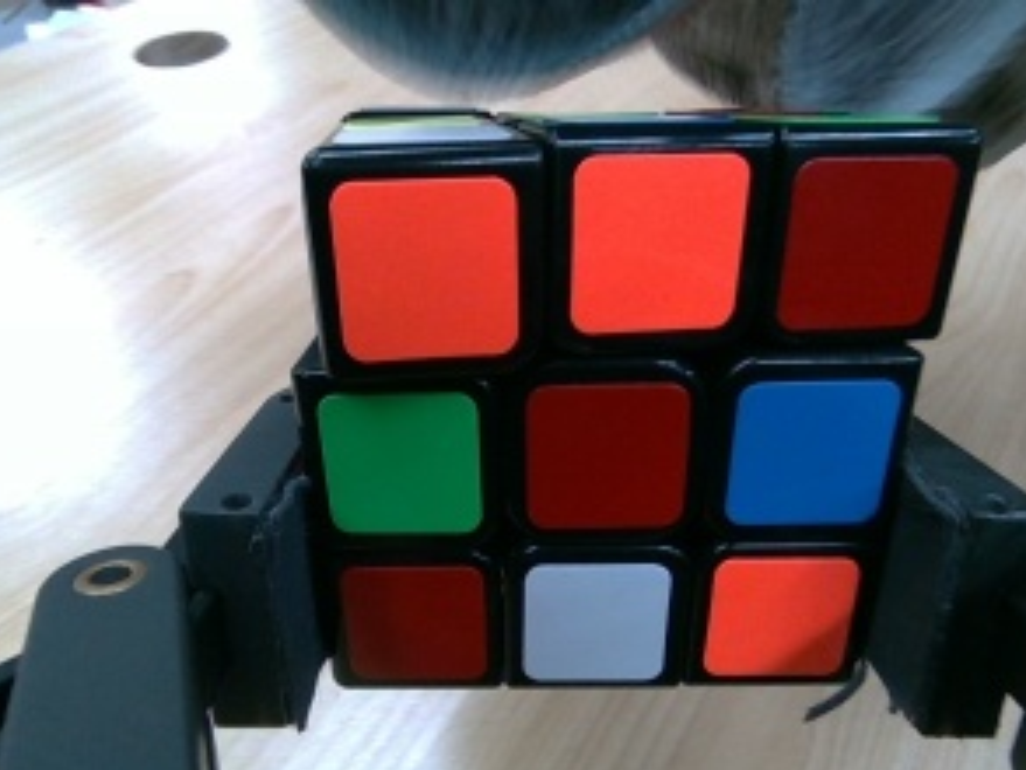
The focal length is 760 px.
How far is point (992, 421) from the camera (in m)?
0.21
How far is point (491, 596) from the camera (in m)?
0.08
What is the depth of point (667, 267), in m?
0.07
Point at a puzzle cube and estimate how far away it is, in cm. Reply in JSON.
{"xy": [621, 411], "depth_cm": 7.6}
